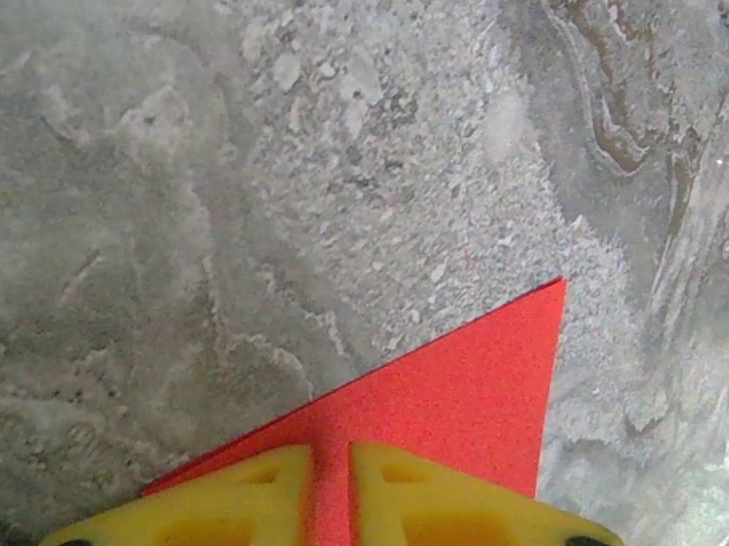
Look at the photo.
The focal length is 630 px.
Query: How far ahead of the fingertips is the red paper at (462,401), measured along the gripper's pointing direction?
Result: 2.7 centimetres in the pointing direction.
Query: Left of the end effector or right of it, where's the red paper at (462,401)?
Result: From what I can see, right.
